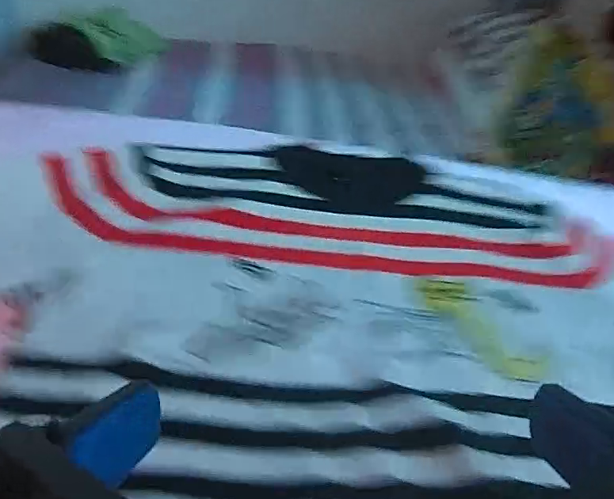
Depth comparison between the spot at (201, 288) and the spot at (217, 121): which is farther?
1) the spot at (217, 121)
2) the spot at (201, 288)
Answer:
1)
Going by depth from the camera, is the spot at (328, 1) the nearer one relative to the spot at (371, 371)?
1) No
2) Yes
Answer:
1)
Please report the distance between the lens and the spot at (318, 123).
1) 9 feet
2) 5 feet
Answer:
2)
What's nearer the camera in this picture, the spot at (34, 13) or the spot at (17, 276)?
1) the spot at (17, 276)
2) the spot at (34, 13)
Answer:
1)
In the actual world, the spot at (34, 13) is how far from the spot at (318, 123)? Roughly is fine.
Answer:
4 feet
